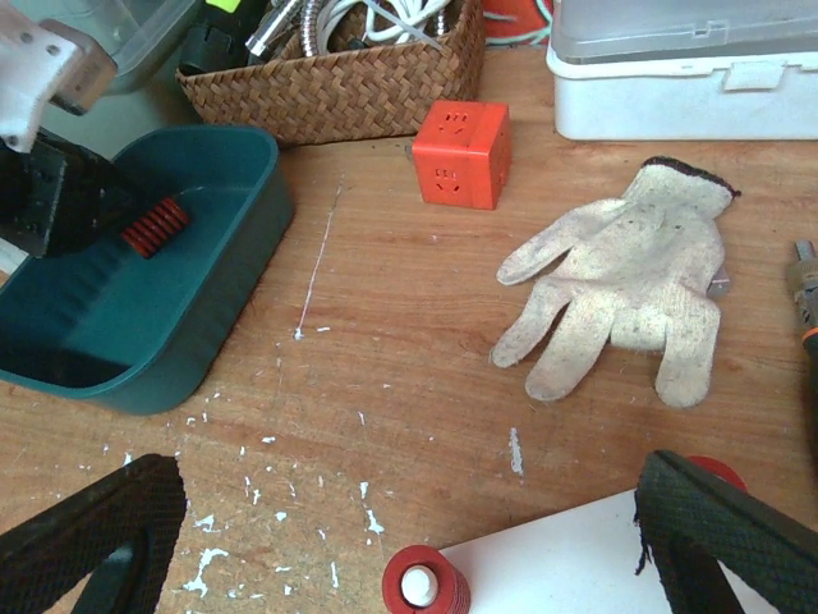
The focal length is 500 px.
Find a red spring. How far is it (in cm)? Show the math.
Pixel: (155, 229)
Edge pixels: (133, 247), (178, 206)
Apparent size = √((178 - 133)² + (247 - 206)²) = 61 px
True size ≈ 5.0 cm
Depth = focal length · true size / apparent size = 500 · 5.0 / 61 = 41.0 cm
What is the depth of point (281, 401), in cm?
33.3
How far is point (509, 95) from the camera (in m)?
0.467
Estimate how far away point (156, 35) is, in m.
0.436
